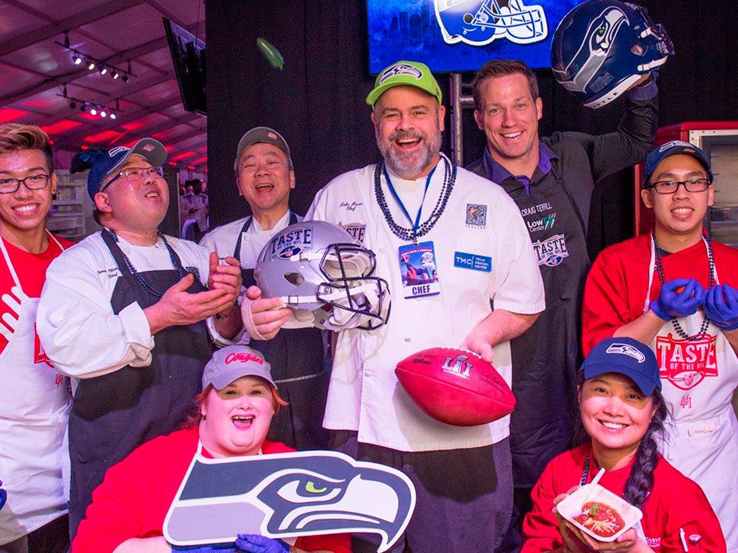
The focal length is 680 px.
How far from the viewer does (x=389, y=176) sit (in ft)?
8.26

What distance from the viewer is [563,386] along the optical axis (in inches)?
120

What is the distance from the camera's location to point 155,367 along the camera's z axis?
238 cm

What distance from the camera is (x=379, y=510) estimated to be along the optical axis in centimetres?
174

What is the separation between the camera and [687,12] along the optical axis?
15.0 feet

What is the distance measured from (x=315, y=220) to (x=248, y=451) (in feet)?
2.53

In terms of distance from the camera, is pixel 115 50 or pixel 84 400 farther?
pixel 115 50

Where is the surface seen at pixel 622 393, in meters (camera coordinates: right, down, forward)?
(0.75, 0.35, 2.05)

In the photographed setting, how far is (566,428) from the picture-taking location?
10.1ft

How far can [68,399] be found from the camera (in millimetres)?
2676

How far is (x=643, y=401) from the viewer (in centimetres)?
204

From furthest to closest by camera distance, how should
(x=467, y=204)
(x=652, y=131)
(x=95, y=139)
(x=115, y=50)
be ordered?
(x=95, y=139) → (x=115, y=50) → (x=652, y=131) → (x=467, y=204)

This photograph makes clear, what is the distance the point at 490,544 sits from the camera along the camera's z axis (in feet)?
7.64

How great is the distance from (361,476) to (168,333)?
3.24ft

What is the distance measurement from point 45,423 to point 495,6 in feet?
11.7

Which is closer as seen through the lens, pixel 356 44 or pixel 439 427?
pixel 439 427

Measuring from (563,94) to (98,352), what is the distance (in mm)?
3543

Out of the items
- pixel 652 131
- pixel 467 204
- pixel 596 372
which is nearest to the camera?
pixel 596 372

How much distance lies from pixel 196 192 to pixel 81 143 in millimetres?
8234

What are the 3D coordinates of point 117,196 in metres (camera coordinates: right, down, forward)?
(-0.91, -0.29, 2.44)

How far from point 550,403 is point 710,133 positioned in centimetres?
188

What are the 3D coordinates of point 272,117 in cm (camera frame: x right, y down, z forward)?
(-66, -110, 468)
